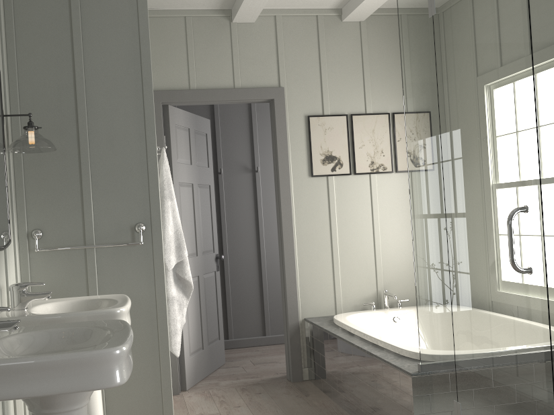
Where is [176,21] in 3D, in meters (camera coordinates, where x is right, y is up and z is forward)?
(-0.73, 1.35, 4.30)

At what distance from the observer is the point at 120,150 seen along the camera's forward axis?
3.18m

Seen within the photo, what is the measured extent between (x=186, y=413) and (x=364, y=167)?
7.29 ft

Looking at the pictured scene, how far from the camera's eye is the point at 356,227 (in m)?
4.60

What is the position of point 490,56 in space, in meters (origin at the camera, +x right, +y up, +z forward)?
(0.76, 0.54, 2.22)

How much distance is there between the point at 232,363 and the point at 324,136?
207 cm

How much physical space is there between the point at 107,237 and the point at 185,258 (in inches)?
19.0

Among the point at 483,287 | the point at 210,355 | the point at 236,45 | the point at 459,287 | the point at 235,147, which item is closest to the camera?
the point at 483,287

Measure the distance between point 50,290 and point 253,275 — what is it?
2842mm

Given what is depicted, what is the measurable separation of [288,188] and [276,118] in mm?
526

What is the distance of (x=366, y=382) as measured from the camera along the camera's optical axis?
338cm

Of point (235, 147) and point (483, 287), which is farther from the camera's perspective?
point (235, 147)

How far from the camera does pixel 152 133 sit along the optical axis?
3.22 metres

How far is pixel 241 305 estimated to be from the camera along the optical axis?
5.68m

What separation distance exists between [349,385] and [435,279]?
4.06ft

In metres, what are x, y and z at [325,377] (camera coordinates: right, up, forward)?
(0.33, -1.16, 4.07)

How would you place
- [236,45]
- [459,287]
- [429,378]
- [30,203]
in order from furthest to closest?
[236,45] → [30,203] → [429,378] → [459,287]

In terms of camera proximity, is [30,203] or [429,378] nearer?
[429,378]

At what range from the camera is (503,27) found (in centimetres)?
215

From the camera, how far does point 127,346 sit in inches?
65.7

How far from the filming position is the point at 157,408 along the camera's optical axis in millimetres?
3184

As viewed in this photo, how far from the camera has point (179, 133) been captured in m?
4.45

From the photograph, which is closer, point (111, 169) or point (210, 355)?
point (111, 169)
